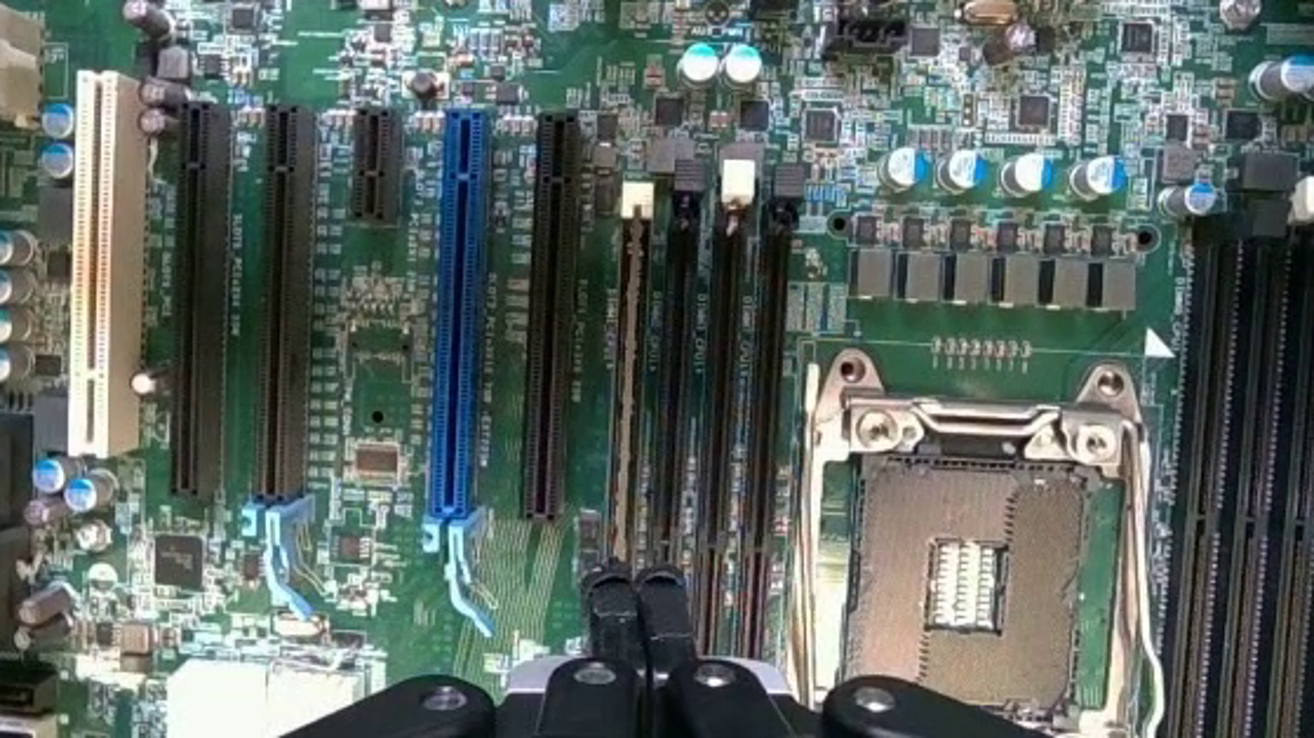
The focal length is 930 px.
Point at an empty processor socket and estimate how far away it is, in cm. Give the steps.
Pixel: (976, 565)
Endpoints: (859, 571), (1075, 591)
Size in pixels = √((1075 - 859)² + (591 - 571)²) = 217 px
Real size ≈ 4.7 cm
Distance = focal length · real size / size in pixels = 930 · 4.7 / 217 = 20.1 cm
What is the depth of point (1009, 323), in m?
0.204
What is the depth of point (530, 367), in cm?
20.3
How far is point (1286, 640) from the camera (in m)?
0.200
